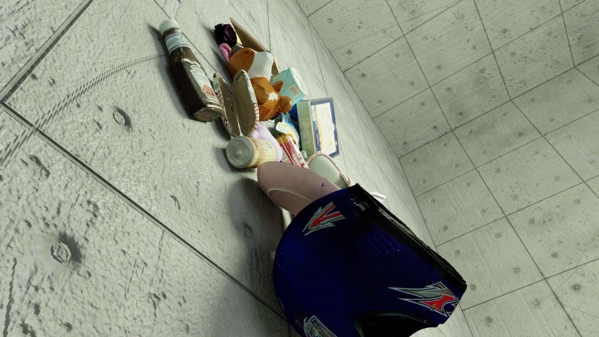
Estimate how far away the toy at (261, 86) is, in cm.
99.0
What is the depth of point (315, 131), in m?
1.215
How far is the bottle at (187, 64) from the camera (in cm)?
77.0
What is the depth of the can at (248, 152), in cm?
82.2
